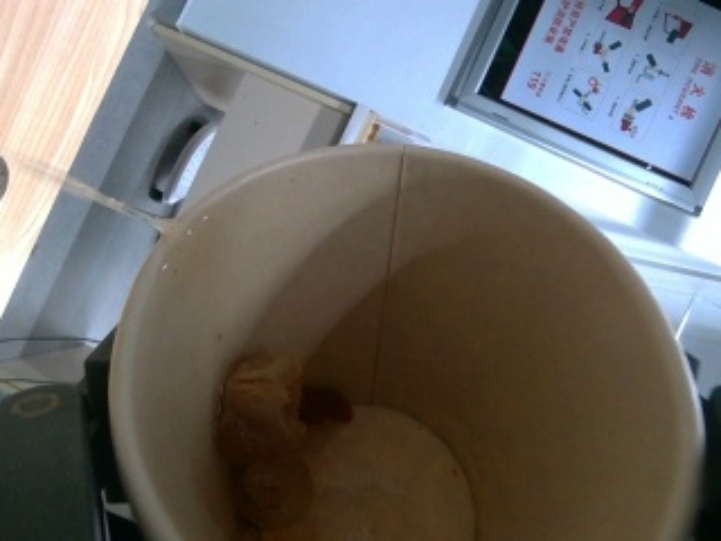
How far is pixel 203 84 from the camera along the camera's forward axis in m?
1.747

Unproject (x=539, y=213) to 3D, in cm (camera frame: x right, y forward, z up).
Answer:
(3.2, 9.0, 1.0)

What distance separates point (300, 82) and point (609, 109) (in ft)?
2.962

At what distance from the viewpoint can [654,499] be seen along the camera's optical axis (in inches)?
2.54

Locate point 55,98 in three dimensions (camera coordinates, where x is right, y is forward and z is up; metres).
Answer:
(-0.227, 0.345, 0.128)

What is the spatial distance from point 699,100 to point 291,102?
46.43 inches

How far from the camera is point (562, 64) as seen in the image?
4.788ft

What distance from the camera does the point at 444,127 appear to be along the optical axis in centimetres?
146.7

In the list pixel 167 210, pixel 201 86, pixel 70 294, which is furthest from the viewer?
pixel 167 210

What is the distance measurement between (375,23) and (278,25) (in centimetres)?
29.0

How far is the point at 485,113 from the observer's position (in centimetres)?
145.8

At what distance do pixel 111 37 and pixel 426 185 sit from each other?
0.392m

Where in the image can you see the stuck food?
(269,436)

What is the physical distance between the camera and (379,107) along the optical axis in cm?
146.6

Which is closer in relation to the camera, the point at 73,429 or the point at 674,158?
the point at 73,429

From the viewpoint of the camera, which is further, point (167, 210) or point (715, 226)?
point (167, 210)

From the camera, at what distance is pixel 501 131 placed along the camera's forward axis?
146.6 cm

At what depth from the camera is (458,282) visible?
109 millimetres
